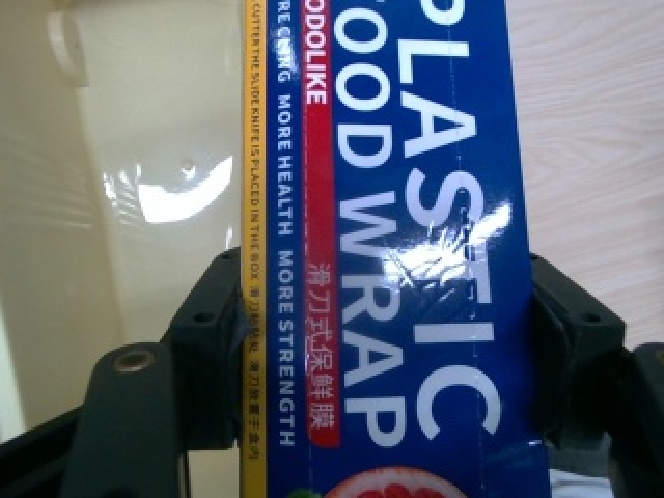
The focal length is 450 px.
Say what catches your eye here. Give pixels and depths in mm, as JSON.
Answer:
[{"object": "plastic wrap box", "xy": [409, 250], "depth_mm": 86}]

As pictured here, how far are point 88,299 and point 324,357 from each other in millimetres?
251

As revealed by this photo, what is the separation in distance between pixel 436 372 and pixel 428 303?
0.49 inches

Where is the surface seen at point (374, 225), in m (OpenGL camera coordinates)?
(0.008, 0.005, -0.087)

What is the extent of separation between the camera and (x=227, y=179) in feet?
1.177

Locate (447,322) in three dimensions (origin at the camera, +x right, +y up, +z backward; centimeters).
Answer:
(2.1, -1.4, -8.4)

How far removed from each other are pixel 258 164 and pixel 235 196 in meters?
0.281

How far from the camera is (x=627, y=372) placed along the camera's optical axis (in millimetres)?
70

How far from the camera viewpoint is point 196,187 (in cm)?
35.4

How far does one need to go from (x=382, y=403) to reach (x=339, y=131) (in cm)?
5.2

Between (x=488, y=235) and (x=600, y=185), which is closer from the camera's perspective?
(x=488, y=235)

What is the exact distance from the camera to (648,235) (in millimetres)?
445

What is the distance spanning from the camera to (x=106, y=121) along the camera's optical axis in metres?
0.340

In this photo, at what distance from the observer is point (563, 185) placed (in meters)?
0.424

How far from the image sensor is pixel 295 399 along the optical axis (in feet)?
0.261

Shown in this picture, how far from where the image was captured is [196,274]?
1.161ft

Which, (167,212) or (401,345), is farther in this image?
(167,212)
